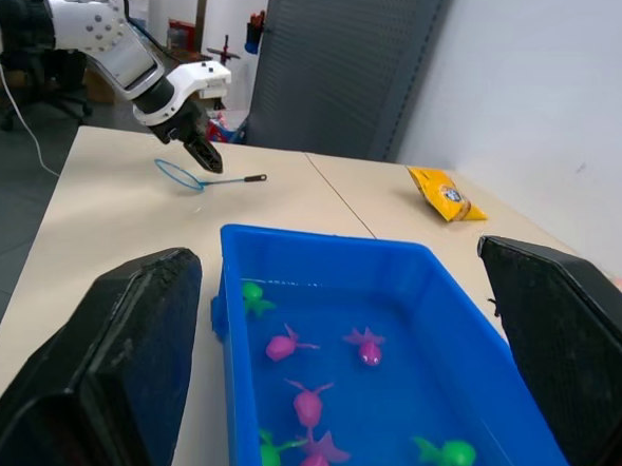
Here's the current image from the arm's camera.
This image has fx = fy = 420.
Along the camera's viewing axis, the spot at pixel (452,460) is 26 cm out.
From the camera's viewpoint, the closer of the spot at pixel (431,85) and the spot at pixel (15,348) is the spot at pixel (15,348).
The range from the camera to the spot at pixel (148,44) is 46 cm.
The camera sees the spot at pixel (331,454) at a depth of 25 cm.
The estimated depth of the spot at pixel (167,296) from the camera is 7 cm.
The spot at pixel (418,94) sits 117 cm from the camera.
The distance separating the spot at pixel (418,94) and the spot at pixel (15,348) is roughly 112 cm.
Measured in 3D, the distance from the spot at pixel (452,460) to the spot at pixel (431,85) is 105 cm.
